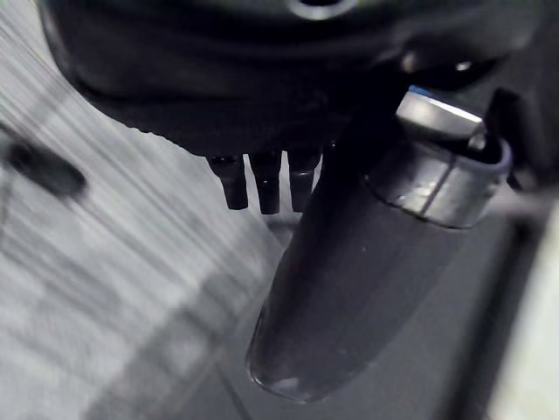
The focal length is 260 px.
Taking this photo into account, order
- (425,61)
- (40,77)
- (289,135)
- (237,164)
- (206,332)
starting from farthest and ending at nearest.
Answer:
1. (206,332)
2. (40,77)
3. (237,164)
4. (289,135)
5. (425,61)

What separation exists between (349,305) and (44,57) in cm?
76.5

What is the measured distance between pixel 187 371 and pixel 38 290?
0.40 metres

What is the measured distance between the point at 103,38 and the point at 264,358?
0.326 ft

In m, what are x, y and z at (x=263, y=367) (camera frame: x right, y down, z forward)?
(-0.011, 0.055, 0.099)

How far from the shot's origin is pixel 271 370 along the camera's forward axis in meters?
0.10

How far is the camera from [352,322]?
74mm

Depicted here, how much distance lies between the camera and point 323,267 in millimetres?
68

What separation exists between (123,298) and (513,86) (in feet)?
2.48

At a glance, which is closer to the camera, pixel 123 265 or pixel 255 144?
pixel 255 144

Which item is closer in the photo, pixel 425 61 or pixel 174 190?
pixel 425 61

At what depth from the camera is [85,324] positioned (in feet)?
1.92

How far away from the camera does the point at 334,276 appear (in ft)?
0.22

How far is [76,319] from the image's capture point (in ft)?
1.89

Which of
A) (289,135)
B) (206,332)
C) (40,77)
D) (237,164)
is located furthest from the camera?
(206,332)

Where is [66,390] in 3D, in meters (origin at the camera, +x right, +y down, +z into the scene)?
(-0.499, 0.369, 0.570)

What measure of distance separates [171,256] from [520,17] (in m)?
0.74

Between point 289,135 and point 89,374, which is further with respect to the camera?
point 89,374

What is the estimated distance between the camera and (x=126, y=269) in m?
0.63

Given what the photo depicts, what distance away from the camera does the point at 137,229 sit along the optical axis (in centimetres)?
63.4

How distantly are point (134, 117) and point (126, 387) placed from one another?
800 mm

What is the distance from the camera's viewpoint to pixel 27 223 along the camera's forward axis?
523 mm

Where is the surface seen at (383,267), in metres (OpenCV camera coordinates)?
(0.020, 0.010, 0.060)
